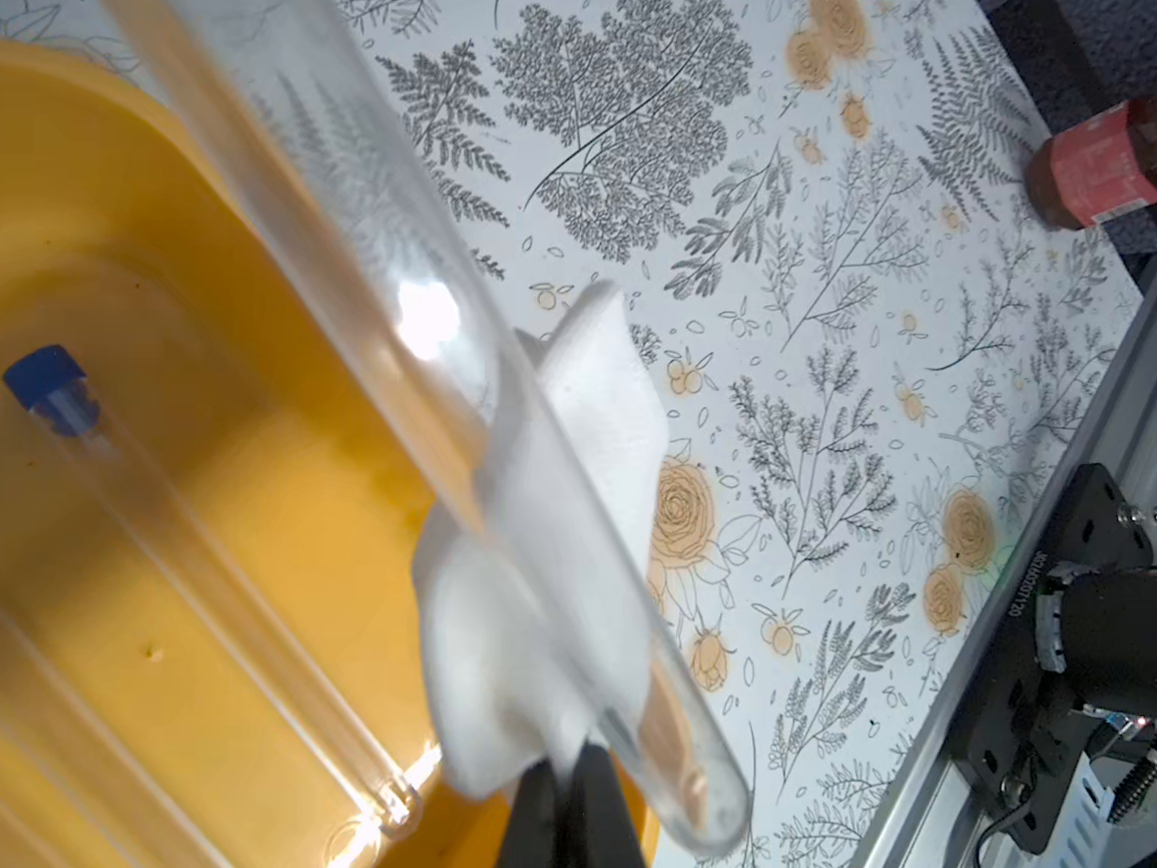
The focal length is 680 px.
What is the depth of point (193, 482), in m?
0.192
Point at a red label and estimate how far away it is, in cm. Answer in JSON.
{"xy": [1105, 185], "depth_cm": 38.7}
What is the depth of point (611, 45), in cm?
29.6
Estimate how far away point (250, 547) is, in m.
0.196
